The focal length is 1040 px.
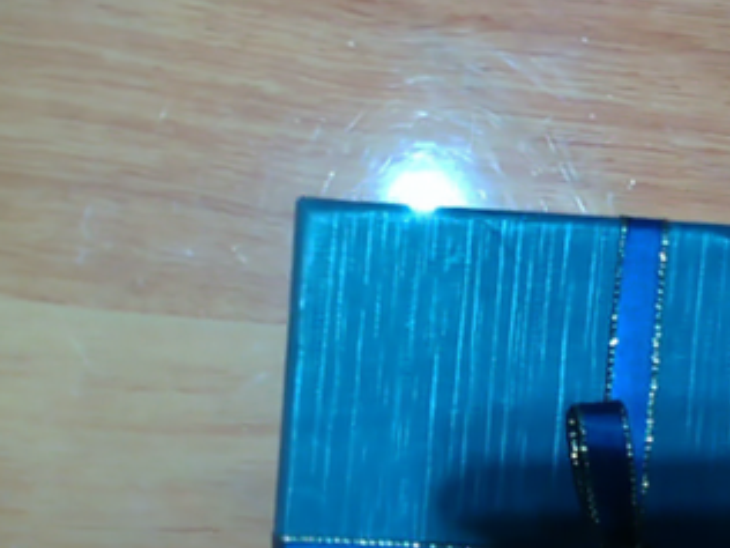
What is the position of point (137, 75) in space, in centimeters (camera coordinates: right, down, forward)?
(-7.1, -6.2, 33.8)

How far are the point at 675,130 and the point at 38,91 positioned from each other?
20.0 centimetres

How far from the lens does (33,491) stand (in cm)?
33.1

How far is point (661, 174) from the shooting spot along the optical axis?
0.324 m

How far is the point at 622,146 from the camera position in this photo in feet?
1.067

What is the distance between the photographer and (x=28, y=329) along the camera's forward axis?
33.5 centimetres

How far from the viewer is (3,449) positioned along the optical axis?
0.332 metres

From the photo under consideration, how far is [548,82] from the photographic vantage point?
328 millimetres

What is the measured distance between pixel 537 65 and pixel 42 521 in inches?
8.23

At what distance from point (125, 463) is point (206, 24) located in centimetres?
13.9

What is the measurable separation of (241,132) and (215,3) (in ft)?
0.136

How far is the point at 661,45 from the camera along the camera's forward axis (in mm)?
327

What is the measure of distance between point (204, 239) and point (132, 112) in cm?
4.6

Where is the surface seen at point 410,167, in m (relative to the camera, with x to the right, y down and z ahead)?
(0.014, -0.033, 0.330)

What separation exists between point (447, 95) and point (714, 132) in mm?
85

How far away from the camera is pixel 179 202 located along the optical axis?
334 millimetres

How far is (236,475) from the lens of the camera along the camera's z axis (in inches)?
12.86

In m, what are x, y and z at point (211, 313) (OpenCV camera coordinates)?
(-0.048, 0.012, 0.331)
